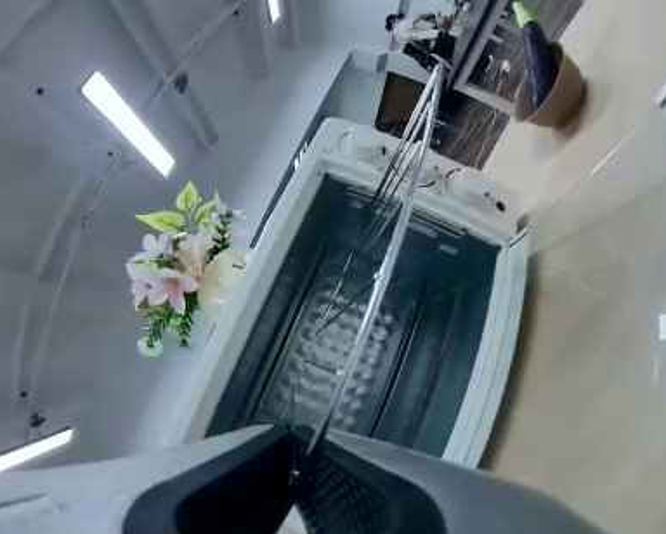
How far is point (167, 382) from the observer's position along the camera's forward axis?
2763mm

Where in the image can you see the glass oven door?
(649, 297)

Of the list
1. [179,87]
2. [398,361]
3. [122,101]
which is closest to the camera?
[398,361]

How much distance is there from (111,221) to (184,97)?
1759 mm

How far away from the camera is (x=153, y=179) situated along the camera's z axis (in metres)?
2.925

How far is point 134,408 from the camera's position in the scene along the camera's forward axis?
263.0cm

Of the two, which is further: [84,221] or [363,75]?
[363,75]

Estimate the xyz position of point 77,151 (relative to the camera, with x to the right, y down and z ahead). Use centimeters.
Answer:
(-245.9, -124.9, 181.0)

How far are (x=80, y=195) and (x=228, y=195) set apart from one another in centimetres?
184.1

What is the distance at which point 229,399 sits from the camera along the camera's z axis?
214 millimetres

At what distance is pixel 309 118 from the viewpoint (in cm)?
376.9

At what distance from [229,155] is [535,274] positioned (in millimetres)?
4060

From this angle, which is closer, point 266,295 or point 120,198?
point 266,295

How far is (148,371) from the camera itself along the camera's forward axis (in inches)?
108.87

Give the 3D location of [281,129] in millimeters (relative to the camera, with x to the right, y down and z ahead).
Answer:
(-717, -2079, 3705)

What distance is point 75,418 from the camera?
7.372ft

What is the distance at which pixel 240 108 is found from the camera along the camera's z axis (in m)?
3.723

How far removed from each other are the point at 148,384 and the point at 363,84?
240.59 inches
